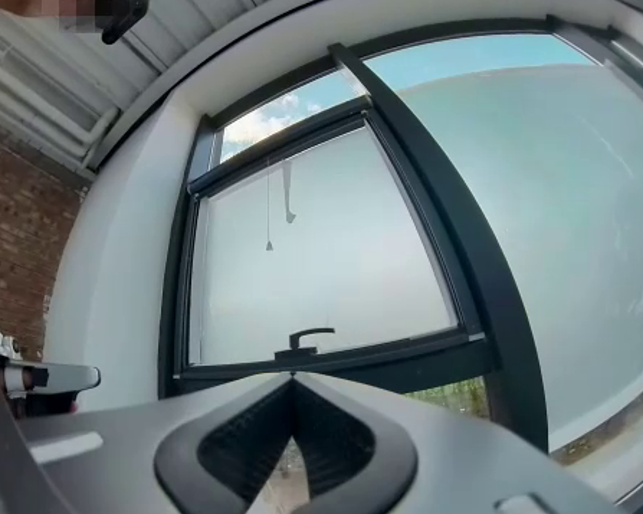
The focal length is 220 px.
* **direct distance the handle near (294,340)–the spot at pixel (324,290):** 15cm
* **closest between the handle near (294,340) and the spot at pixel (354,95):** the handle near (294,340)
* **the spot at pixel (479,136) observed depth:** 58cm
* **depth to the spot at pixel (453,232):** 43cm
* **the spot at pixel (439,85) depth value:** 72cm
